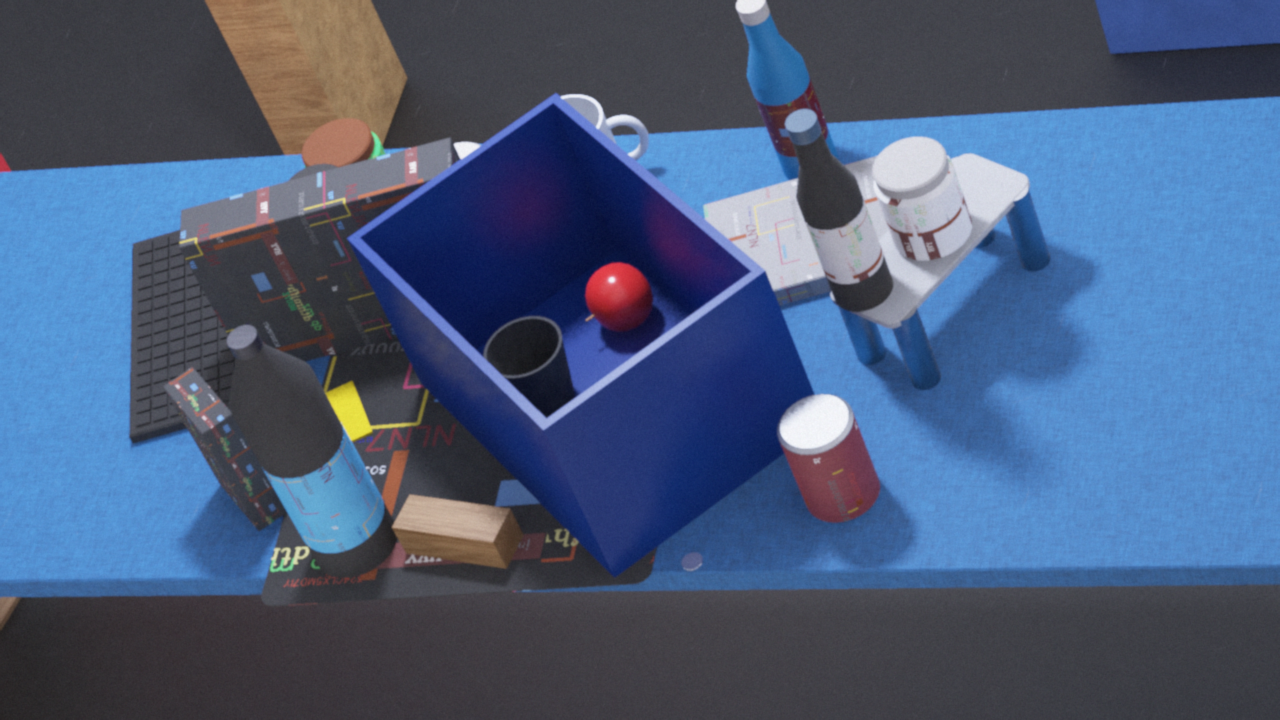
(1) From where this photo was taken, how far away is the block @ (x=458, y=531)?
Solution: 11.7 feet
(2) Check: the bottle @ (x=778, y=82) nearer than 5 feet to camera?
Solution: No
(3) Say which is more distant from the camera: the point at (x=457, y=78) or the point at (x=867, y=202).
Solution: The point at (x=457, y=78)
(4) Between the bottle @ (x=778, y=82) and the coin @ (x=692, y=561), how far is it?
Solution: 1.7 feet
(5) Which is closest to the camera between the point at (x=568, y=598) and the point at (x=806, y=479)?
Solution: The point at (x=806, y=479)
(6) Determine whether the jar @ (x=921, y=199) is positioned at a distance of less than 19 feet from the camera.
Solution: Yes
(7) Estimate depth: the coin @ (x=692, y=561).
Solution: 11.5 feet
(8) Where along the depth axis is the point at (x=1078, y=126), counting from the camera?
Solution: 12.3 feet
